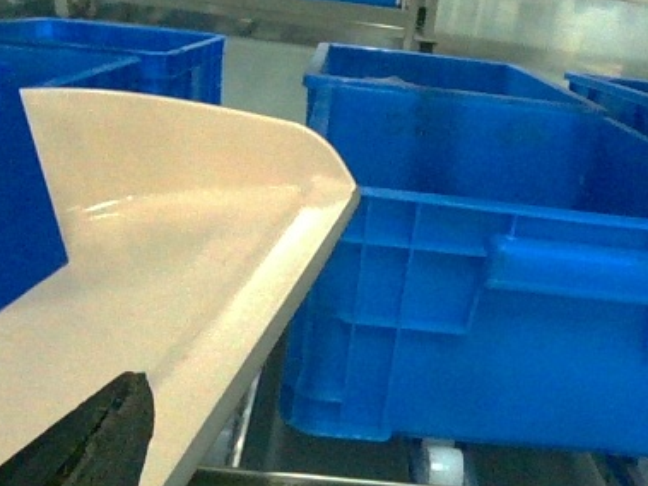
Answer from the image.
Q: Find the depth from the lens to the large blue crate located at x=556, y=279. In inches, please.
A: 14.5
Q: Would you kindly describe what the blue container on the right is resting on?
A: It is resting on a metal frame with rollers, like a conveyor.
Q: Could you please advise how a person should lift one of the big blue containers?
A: With both hands, keeping it level.
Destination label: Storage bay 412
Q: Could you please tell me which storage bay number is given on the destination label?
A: The destination label gives storage bay 412.
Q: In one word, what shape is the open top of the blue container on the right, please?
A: Rectangular
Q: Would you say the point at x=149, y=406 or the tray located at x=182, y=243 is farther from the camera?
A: tray located at x=182, y=243
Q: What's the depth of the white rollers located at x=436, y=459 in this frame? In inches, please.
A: 16.7
